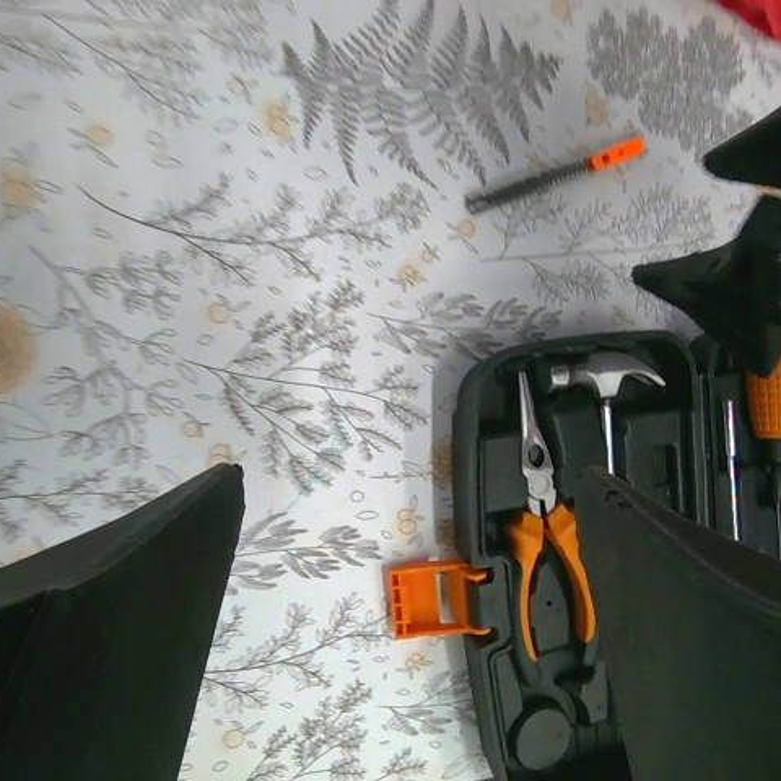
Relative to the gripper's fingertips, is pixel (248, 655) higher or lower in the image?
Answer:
Pixel (248, 655) is lower in the image.
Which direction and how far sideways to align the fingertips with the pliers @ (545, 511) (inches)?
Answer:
Roughly 2.7 in to the right for the pliers @ (545, 511).
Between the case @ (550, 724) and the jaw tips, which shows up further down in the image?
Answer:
The case @ (550, 724) is further down in the image.
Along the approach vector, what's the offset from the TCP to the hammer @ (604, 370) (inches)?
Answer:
5.8 in or so.
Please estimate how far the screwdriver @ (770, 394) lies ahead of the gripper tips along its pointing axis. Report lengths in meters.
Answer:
Roughly 0.163 m.
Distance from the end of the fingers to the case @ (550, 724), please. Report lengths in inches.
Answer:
I estimate 10.1 in.
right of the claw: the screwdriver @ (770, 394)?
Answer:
Yep.
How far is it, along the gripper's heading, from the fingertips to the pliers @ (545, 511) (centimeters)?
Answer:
8.5 cm.
